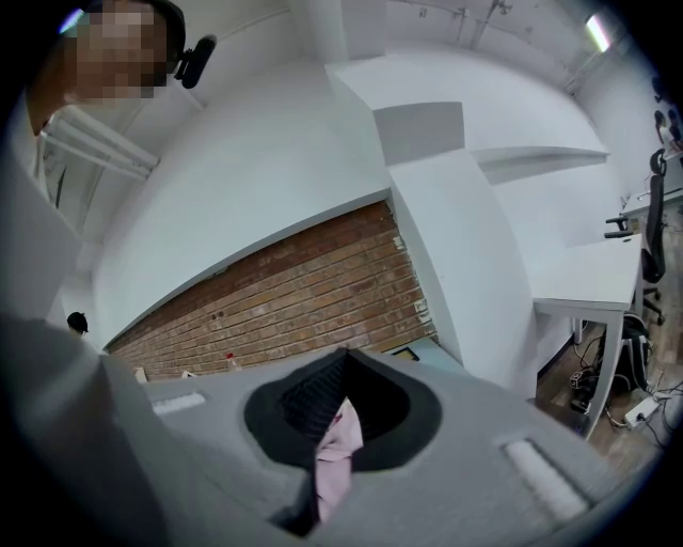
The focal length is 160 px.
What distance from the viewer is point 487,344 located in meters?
0.465

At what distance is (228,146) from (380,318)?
1.302 m

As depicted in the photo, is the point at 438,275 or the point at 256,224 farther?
the point at 256,224

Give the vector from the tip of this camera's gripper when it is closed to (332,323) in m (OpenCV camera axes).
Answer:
(-0.054, 0.199, 0.619)

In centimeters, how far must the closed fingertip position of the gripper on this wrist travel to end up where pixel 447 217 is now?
60.6

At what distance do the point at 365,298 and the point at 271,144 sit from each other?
91.8 cm

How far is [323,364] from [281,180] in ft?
2.576

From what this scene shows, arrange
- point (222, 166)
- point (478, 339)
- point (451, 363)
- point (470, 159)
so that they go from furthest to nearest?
point (222, 166) > point (470, 159) > point (478, 339) > point (451, 363)

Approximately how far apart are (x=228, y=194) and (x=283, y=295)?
23.29 inches

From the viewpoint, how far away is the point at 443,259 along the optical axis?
1.677 feet

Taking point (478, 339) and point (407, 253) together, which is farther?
point (407, 253)

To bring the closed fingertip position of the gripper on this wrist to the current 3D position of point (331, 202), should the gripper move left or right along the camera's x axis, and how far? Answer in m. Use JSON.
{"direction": "left", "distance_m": 0.050}

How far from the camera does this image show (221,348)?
0.772 m

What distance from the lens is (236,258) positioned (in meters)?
0.700

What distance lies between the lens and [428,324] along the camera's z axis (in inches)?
26.86

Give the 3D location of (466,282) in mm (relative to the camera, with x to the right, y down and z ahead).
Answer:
(429, 49, 494)

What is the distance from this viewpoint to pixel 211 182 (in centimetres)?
70.7

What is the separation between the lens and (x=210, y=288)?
80.3 cm

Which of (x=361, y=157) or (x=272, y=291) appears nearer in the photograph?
(x=361, y=157)

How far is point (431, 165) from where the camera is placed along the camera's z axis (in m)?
0.535

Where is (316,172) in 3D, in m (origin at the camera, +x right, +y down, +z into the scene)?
(-0.127, -0.420, 0.641)

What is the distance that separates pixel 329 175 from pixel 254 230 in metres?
0.402

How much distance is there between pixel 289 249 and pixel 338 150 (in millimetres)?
523

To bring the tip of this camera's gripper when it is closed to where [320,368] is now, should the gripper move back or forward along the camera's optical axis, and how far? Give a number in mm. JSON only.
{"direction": "back", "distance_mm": 27}

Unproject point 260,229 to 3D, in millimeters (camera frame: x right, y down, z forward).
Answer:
(-367, -172, 646)

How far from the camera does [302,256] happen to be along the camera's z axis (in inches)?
29.90

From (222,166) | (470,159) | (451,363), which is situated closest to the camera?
(451,363)
